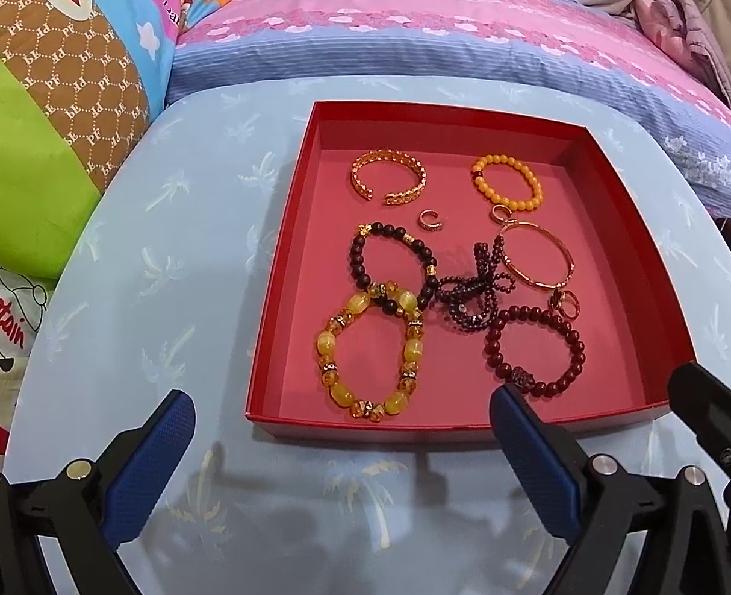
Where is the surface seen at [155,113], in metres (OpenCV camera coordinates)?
(-0.266, -0.234, 0.375)

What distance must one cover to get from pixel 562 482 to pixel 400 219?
0.712 feet

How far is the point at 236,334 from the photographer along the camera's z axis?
0.214 metres

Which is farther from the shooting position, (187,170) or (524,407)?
(187,170)

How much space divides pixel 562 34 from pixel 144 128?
2.414 feet

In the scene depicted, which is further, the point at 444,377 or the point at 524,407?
the point at 444,377

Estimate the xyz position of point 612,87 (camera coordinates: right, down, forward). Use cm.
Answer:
(39.3, -31.7, 41.1)

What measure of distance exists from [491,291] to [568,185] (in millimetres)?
157

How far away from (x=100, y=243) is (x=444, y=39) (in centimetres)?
48.0

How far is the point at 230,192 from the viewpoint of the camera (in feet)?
0.926

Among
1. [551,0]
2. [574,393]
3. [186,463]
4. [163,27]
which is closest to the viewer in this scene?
[186,463]

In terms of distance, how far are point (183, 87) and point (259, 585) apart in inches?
22.81

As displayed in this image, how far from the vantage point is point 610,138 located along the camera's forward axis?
345 millimetres

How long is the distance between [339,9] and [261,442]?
0.632 metres

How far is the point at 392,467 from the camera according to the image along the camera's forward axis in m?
0.175

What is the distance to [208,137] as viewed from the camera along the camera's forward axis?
1.083 feet

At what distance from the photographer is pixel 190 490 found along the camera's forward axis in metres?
0.163

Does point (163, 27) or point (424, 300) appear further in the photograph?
point (163, 27)

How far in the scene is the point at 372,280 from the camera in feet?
0.766

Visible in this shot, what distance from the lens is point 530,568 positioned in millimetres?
141

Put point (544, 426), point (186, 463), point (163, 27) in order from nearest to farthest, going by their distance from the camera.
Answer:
point (544, 426) < point (186, 463) < point (163, 27)

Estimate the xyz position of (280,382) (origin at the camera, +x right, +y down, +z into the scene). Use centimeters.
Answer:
(-4.5, 4.5, 19.0)

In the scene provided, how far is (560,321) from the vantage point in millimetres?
213
